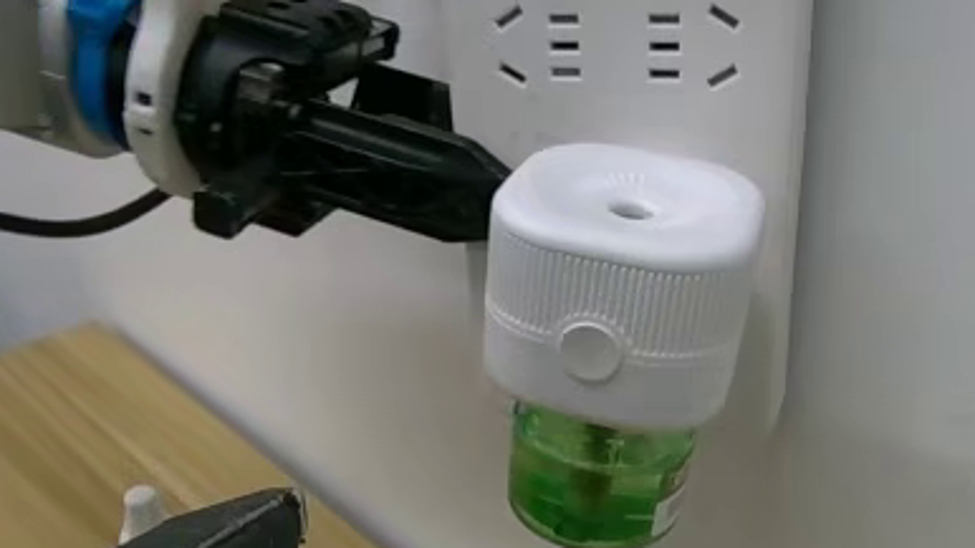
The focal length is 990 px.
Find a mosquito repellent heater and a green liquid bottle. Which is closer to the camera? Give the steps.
Mosquito repellent heater: at (622, 291), depth ≈ 19.5 cm
Green liquid bottle: at (602, 476), depth ≈ 22.6 cm
Compare the depths: 19.5 < 22.6
Closer: mosquito repellent heater
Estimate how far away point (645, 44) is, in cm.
23.8
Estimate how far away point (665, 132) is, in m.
0.248
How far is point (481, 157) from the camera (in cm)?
25.9
